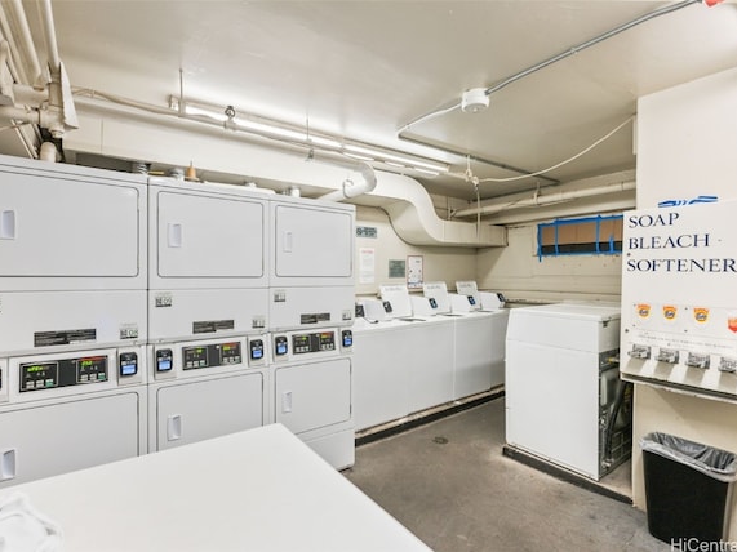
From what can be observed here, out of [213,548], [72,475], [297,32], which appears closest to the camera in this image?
[213,548]

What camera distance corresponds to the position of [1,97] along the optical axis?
1308 millimetres

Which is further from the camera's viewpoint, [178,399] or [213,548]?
[178,399]

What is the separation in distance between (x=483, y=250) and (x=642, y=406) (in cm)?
341

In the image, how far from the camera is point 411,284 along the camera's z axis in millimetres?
4660

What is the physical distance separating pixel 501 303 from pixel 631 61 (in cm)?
340

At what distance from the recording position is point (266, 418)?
236cm

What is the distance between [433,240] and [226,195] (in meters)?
2.77

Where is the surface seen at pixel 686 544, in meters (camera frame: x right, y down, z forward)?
(1.70, 1.44, 1.98)

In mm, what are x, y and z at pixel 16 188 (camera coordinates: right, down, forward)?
(-1567, -387, 1603)

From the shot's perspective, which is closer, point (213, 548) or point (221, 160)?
point (213, 548)

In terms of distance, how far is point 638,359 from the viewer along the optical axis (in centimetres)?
216

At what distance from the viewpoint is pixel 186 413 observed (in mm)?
2051

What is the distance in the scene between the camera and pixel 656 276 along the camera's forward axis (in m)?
2.10

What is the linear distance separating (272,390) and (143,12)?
82.1 inches

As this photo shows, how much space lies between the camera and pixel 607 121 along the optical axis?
272cm

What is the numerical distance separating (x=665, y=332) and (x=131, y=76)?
3.34m

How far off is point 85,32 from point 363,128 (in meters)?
1.70

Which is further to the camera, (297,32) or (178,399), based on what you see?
(178,399)

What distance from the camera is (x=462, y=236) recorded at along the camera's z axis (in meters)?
4.68

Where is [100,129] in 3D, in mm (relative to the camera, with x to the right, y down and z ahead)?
(-1665, -907, 2241)

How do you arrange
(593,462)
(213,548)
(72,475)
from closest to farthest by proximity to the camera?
(213,548), (72,475), (593,462)

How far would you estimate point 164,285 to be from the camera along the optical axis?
199cm
